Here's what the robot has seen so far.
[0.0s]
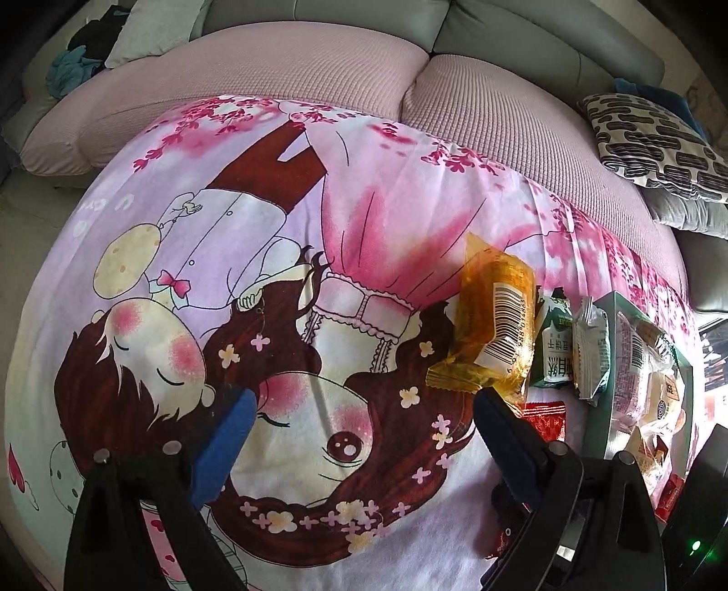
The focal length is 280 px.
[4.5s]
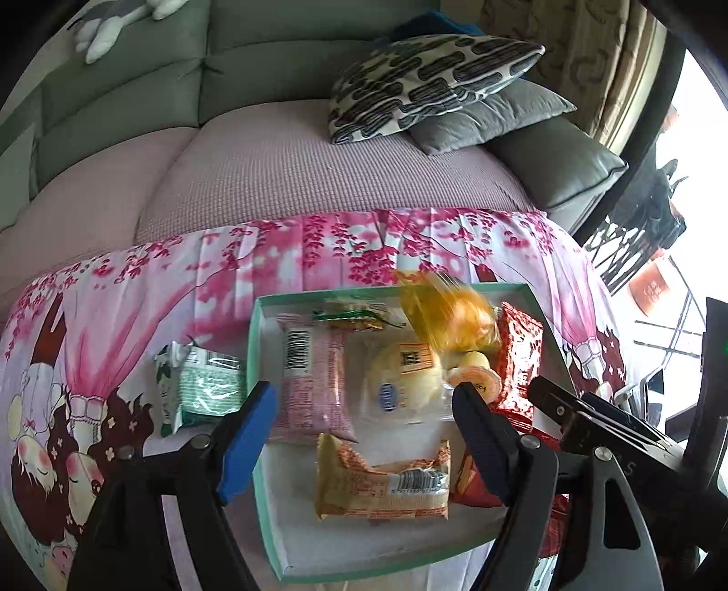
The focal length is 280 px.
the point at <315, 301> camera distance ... 24cm
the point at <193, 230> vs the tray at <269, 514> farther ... the point at <193, 230>
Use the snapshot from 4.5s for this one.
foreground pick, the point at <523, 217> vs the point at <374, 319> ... the point at <374, 319>
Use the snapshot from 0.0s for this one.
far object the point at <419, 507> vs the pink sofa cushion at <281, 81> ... the pink sofa cushion at <281, 81>
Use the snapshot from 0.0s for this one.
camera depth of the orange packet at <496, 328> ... 14cm
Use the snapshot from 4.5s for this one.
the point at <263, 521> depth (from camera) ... 14cm
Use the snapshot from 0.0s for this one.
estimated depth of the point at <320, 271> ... 17cm
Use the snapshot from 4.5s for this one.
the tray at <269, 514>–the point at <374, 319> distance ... 17cm
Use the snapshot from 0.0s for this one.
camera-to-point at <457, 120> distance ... 30cm
